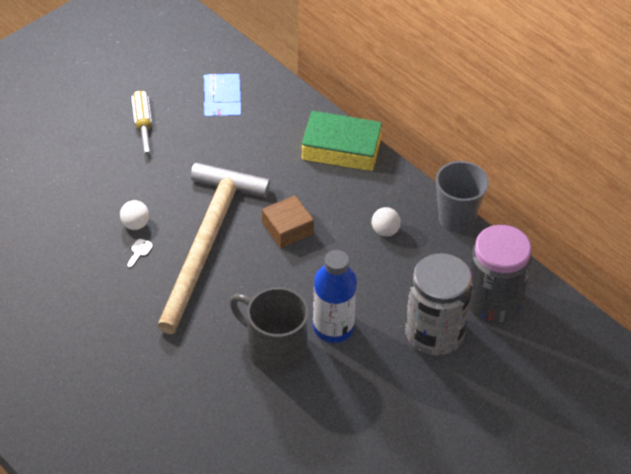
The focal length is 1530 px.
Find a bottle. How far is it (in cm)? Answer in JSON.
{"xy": [334, 298], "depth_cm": 194.4}
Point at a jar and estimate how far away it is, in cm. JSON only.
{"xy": [499, 273], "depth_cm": 196.4}
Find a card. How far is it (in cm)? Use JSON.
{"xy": [222, 95], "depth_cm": 230.4}
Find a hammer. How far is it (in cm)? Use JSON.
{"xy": [207, 233], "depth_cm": 210.0}
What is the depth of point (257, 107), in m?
2.291
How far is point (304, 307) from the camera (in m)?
1.958
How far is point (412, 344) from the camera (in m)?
2.008
